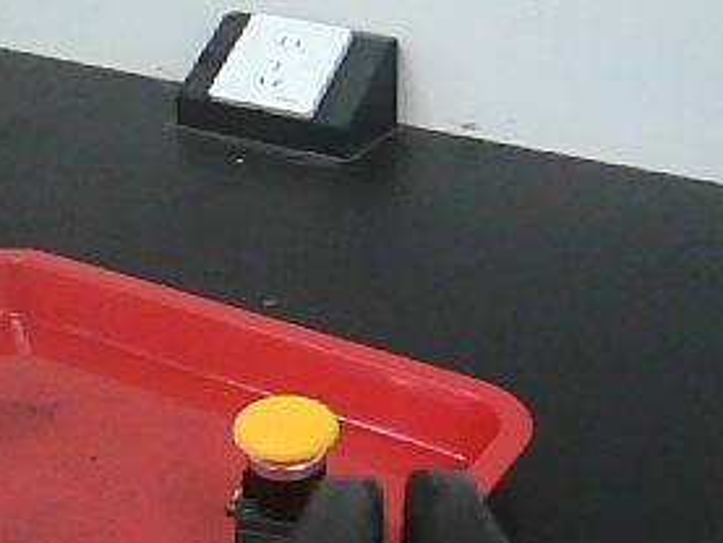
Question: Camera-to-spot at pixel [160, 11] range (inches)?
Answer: 41.4 in

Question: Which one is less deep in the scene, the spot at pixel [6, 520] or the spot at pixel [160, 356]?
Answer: the spot at pixel [6, 520]

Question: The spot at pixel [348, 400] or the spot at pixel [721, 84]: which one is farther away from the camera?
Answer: the spot at pixel [721, 84]

